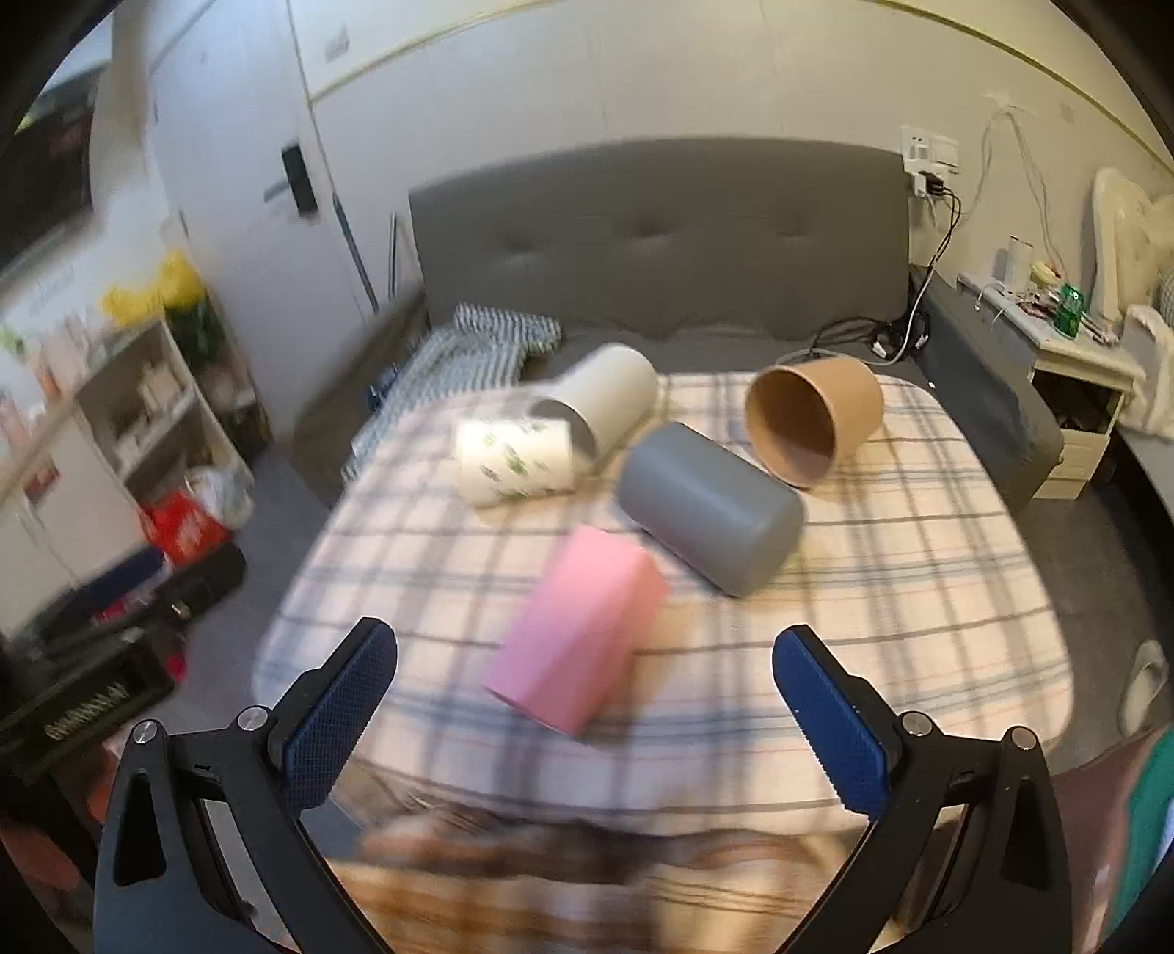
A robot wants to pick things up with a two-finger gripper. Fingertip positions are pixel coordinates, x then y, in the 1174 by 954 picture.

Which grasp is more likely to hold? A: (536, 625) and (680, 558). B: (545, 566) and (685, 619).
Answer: B

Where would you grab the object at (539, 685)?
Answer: [[517, 607], [658, 672]]

